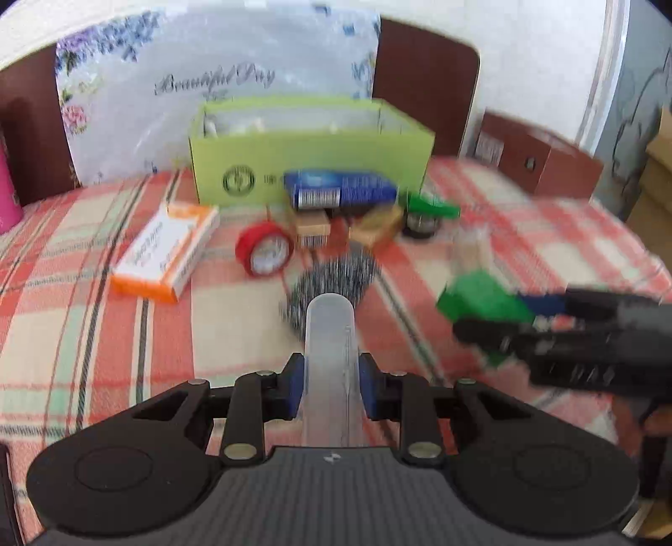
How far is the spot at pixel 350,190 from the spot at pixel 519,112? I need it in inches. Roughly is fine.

22 inches

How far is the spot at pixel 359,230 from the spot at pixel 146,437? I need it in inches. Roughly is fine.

9 inches

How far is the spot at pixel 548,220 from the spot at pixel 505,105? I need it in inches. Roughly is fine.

12 inches

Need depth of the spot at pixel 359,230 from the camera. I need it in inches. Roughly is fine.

11 inches

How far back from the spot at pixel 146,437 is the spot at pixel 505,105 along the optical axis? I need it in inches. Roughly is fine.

18 inches

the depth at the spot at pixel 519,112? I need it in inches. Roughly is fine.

21 inches

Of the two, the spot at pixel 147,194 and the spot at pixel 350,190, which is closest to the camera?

the spot at pixel 350,190

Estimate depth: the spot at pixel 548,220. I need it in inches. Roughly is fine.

16 inches

